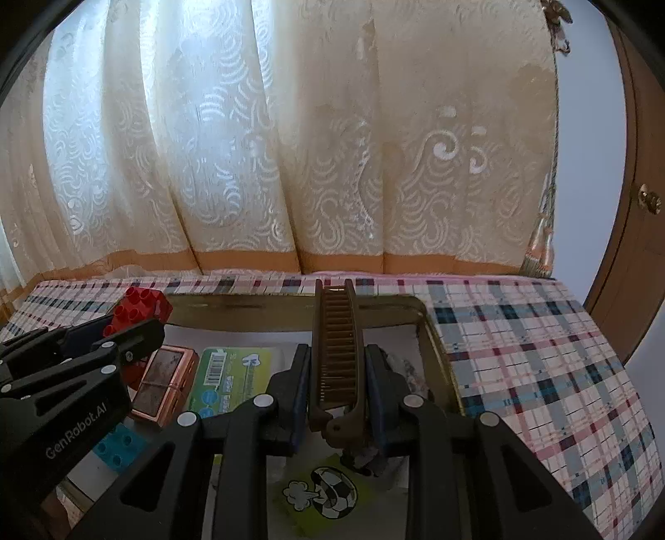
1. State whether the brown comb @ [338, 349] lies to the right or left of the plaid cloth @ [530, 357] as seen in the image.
left
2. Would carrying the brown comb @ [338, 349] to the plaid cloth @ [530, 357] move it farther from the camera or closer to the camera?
farther
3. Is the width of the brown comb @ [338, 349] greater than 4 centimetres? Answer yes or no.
no
